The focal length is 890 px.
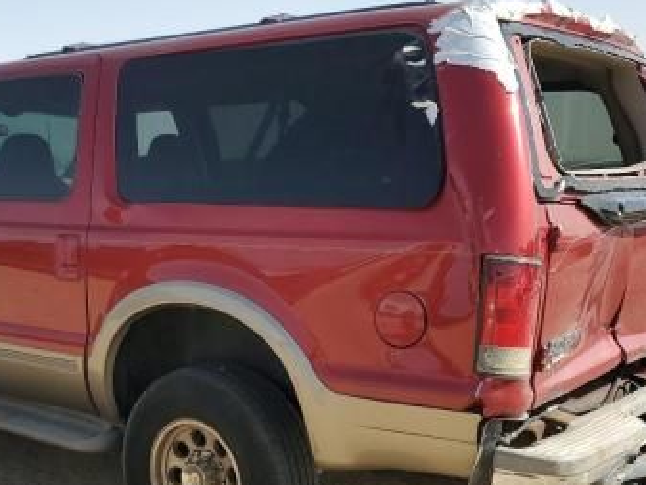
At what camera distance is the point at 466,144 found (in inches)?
108

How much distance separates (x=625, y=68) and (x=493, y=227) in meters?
1.65

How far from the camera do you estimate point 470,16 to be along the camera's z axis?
2898 mm

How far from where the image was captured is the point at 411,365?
279 centimetres

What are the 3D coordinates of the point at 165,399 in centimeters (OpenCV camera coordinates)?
(-59, 59, 325)

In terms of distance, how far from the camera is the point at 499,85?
2.79m

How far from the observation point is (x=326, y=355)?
294cm

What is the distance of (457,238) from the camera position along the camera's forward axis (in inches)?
106

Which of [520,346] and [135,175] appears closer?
[520,346]

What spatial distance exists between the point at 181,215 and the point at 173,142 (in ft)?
1.12

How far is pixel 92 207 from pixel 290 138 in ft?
3.12

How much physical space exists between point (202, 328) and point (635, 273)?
1.64m

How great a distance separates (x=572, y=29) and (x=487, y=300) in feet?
4.34

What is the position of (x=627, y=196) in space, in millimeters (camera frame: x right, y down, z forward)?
(1039, -153, 3204)

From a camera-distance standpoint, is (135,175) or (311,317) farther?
(135,175)

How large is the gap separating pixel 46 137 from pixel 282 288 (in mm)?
1505

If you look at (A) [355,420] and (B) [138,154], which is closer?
(A) [355,420]

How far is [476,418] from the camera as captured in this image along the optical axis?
2.70 metres

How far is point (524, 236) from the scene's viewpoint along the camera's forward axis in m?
2.68

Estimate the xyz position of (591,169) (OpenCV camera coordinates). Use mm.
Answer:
(995, -267, 3478)

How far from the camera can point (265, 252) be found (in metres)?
3.06
